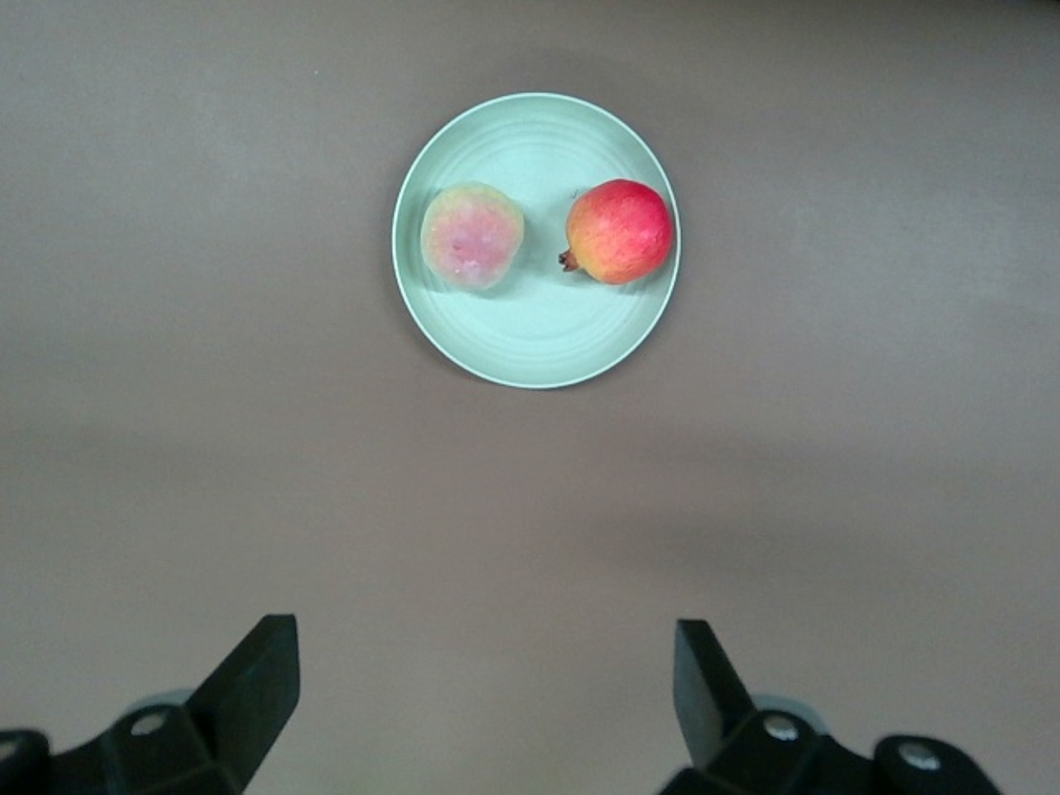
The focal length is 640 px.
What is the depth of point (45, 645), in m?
0.58
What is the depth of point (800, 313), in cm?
54.3
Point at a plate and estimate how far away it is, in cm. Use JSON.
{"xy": [547, 330], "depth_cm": 53.5}
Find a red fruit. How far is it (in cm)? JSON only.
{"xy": [620, 227], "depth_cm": 45.6}
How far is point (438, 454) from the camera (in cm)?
55.8
